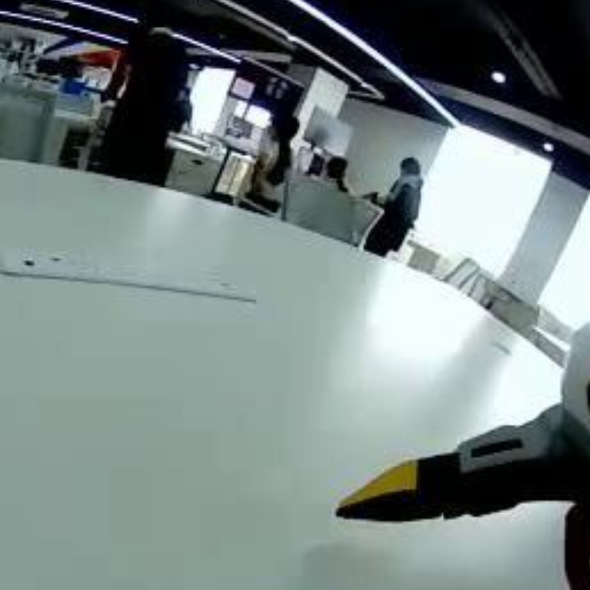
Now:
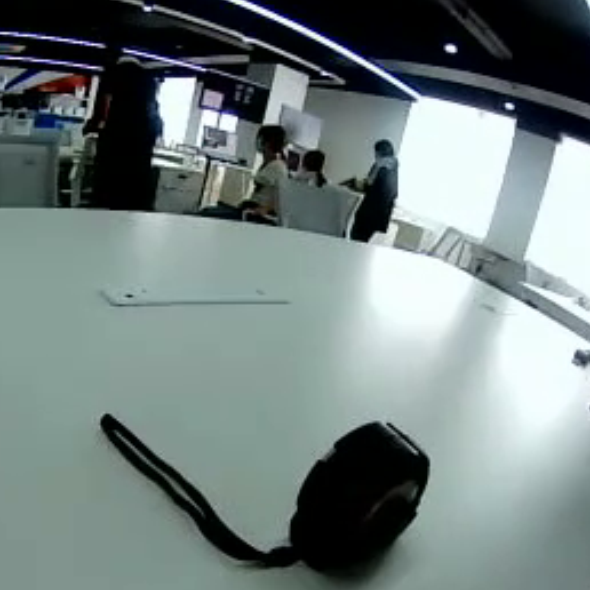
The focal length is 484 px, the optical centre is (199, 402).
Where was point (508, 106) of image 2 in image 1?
[547, 147]
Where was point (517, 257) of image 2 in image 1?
[531, 300]
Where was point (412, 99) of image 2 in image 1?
[449, 125]
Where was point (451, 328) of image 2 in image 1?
[453, 362]
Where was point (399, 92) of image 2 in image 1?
[437, 116]
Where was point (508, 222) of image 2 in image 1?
[527, 264]
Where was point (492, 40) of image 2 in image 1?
[542, 76]
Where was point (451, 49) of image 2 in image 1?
[499, 78]
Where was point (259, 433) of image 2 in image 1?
[114, 510]
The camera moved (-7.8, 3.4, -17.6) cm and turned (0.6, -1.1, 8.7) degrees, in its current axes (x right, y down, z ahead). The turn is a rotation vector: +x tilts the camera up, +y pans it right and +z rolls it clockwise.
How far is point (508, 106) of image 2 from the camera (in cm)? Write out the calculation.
In image 1: (547, 147)
Lens distortion: too large to triangulate
Depth by eye ~ 405.2 cm
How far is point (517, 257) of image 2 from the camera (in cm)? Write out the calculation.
In image 1: (531, 300)
Lens distortion: too large to triangulate
Depth by eye ~ 449.6 cm
